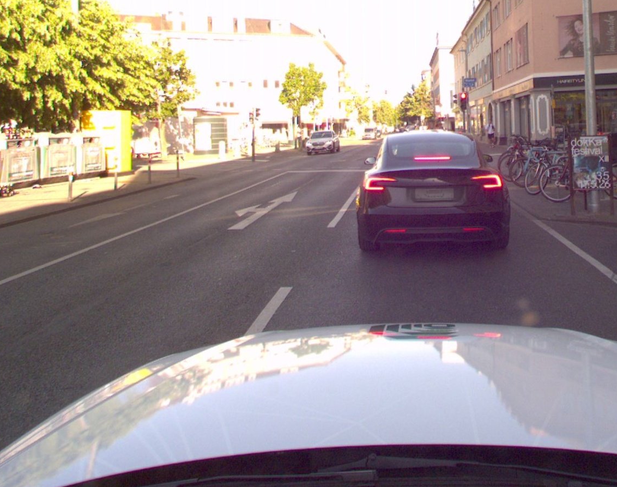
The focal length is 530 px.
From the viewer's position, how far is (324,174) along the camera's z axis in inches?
698

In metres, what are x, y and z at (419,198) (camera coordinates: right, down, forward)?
(1.23, -0.47, 5.72)

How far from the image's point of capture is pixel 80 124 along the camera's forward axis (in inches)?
826

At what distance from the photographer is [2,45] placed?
16.7 meters

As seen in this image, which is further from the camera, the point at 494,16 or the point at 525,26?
the point at 494,16

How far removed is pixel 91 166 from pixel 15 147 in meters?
3.14

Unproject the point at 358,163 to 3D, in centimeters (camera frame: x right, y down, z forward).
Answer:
(217, -325, 2199)

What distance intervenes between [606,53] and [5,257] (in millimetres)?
24991

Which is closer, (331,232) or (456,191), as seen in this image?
(456,191)

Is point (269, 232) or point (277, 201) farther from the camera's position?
point (277, 201)

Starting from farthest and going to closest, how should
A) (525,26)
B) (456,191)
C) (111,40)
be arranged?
(525,26) → (111,40) → (456,191)

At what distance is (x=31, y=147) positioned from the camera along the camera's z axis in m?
16.7

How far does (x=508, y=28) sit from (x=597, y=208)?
26.2 m

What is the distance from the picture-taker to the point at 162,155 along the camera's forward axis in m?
35.9

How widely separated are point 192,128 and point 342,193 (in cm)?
3470

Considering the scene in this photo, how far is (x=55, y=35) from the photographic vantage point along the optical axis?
61.2ft

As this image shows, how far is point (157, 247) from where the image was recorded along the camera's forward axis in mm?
7742

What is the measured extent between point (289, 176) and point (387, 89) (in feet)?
156

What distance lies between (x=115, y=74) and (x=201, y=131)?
56.6 feet

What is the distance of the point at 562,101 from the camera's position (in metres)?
24.2

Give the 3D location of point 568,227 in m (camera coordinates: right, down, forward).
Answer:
(3.71, -0.15, 7.15)

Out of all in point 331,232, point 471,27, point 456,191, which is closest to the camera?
point 456,191

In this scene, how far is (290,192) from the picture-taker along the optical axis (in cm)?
1306
